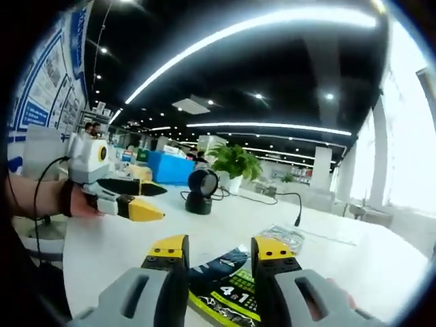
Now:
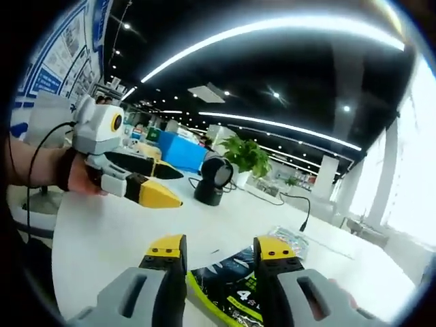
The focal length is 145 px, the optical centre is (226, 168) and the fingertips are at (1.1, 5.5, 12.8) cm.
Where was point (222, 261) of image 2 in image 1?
[209, 262]
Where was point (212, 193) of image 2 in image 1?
[201, 202]
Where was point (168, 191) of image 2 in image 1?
[153, 206]
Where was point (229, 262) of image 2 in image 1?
[215, 263]
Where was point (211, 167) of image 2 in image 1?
[196, 178]
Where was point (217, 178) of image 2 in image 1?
[203, 188]
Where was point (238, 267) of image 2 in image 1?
[223, 266]
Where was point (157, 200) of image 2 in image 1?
[144, 215]
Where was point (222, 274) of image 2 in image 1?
[208, 274]
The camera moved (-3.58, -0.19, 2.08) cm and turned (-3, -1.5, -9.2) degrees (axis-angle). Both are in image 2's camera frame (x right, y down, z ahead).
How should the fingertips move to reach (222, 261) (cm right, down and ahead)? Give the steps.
Match in image 1: (209, 262)
Lens distortion: too large to triangulate
Estimated depth ≈ 16.3 cm
Right of the camera ≈ -0.5 cm
Down from the camera ≈ 12.4 cm
From the fingertips = (right, down, depth) − fingertips = (-0.5, 12.4, 16.3) − (1.1, 5.5, 12.8) = (-1.6, 6.9, 3.5) cm
Between the fingers? no
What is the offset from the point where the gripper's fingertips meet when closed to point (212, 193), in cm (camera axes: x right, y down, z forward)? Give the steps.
Match in image 1: (201, 202)
Lens distortion: too large to triangulate
Estimated depth ≈ 39.0 cm
Right of the camera = (x − centre x) × depth ÷ focal length = (212 − 226) × 39.0 ÷ 145 = -3.8 cm
Down from the camera = (y − centre y) × depth ÷ focal length = (193 − 168) × 39.0 ÷ 145 = 6.7 cm
From the fingertips = (right, down, depth) − fingertips = (-3.8, 6.7, 39.0) − (1.1, 5.5, 12.8) = (-4.9, 1.2, 26.2) cm
Between the fingers? no
